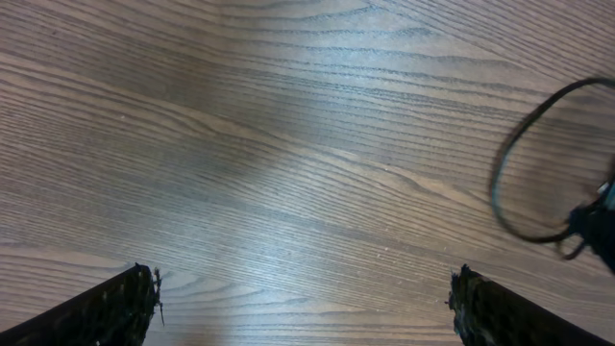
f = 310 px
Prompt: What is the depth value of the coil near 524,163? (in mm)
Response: Roughly 307 mm.

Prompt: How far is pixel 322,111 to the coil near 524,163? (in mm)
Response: Estimated: 210 mm.

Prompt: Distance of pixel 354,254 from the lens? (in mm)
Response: The depth is 321 mm.

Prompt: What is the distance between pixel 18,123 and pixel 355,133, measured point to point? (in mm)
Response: 275 mm or so.

